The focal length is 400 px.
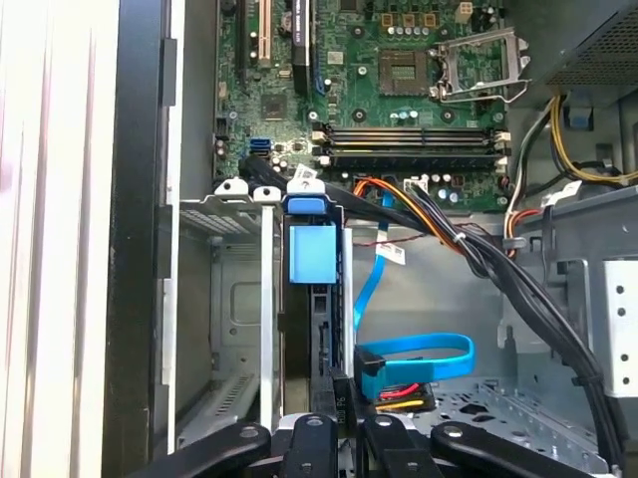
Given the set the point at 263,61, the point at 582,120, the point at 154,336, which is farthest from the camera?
the point at 582,120

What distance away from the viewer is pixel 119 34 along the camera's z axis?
0.557 feet

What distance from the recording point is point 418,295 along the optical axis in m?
0.34

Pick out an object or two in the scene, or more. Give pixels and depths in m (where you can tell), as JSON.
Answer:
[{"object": "disk", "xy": [311, 254], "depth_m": 0.180}, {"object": "green motherboard", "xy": [399, 111], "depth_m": 0.332}, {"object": "flat blue cable", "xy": [419, 351]}, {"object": "drive cage", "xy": [234, 300], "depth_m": 0.331}]

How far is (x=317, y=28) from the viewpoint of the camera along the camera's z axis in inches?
13.32

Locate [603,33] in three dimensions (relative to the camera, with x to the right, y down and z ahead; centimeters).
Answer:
(17.7, -13.1, 24.1)

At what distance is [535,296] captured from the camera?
0.772 ft

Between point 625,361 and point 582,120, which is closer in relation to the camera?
point 625,361

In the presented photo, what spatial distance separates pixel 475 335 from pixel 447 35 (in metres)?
0.26

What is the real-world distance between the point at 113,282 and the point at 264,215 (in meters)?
0.07

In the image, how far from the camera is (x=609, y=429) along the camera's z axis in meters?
0.19

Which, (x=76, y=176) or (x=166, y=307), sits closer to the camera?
(x=166, y=307)

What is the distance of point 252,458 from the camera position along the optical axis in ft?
0.32

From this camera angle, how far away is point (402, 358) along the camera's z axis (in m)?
0.32

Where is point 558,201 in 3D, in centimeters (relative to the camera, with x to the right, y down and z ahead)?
(15.9, -2.9, 25.9)

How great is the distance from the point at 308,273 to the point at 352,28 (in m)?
0.26

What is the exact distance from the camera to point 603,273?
0.584 feet

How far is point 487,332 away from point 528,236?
93mm
